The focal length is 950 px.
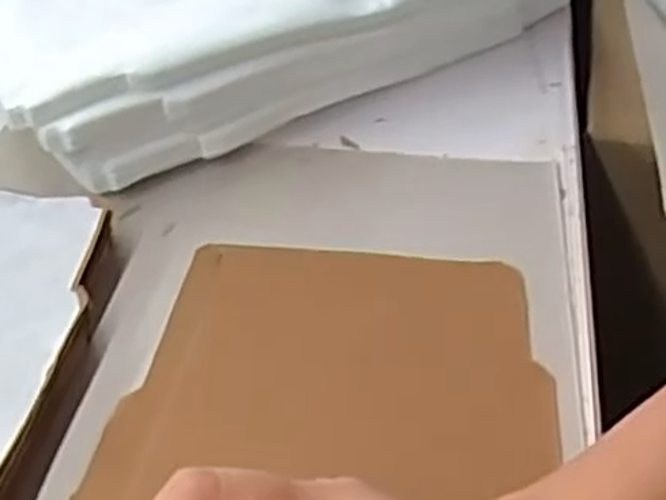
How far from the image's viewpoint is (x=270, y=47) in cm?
57.1

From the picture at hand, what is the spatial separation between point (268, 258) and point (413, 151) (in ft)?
0.436

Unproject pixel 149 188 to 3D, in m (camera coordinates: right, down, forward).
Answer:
(-0.111, -0.037, 0.565)

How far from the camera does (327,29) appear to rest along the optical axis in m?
0.594

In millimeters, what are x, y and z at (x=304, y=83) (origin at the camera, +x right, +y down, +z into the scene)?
(-19, -107, 603)

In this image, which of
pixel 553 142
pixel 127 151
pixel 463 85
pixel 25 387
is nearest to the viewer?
pixel 25 387

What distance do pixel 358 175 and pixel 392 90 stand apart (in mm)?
85

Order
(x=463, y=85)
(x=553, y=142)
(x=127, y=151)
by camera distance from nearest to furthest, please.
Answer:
(x=127, y=151) → (x=553, y=142) → (x=463, y=85)

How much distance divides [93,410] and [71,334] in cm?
4.2

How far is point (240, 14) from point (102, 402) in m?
0.266

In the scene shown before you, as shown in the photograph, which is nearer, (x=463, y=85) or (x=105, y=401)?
(x=105, y=401)

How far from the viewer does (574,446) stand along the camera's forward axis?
0.442 m

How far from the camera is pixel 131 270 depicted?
0.514m

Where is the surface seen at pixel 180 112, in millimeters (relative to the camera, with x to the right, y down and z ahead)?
(-91, -82, 555)

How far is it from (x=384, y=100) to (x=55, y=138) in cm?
22.8

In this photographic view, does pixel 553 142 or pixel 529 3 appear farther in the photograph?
pixel 529 3

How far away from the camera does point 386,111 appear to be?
0.637 metres

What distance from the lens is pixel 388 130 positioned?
24.12 inches

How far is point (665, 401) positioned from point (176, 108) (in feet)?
1.012

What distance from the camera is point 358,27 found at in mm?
609

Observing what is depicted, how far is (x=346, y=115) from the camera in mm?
628

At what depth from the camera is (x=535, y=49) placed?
71.9 centimetres

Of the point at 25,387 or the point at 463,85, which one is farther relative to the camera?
the point at 463,85
